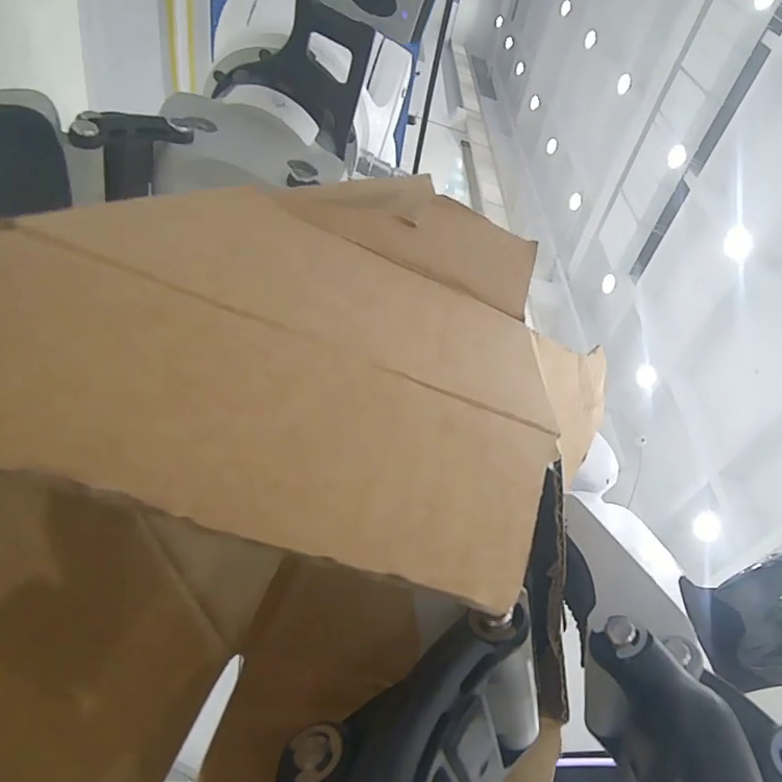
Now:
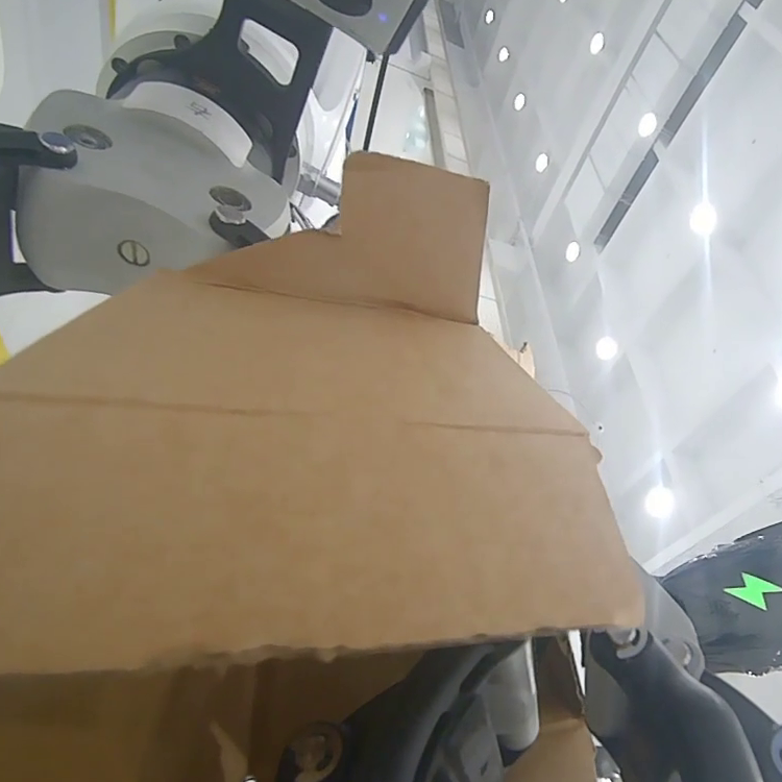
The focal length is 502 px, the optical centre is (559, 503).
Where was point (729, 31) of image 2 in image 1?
[753, 60]
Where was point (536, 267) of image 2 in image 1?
[573, 301]
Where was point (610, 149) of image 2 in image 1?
[641, 183]
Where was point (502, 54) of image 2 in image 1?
[533, 103]
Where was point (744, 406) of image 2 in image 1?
out of view
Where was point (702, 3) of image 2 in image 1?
[725, 36]
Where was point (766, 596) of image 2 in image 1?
out of view
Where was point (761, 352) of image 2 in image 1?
out of view
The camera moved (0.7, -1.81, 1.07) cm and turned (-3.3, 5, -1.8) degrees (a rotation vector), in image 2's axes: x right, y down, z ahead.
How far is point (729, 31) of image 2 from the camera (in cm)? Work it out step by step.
Same point in image 1: (753, 60)
Lens distortion: too large to triangulate
Estimated depth ≈ 457.5 cm
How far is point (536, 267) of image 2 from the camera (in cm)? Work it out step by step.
Same point in image 1: (573, 301)
Lens distortion: small
With the camera's turn undone = (573, 301) rotated by (3.3, -5, 1.8) degrees = (536, 266)
Parallax in y = 266 - 267 = -1 px, too small to triangulate
Estimated depth ≈ 633.5 cm
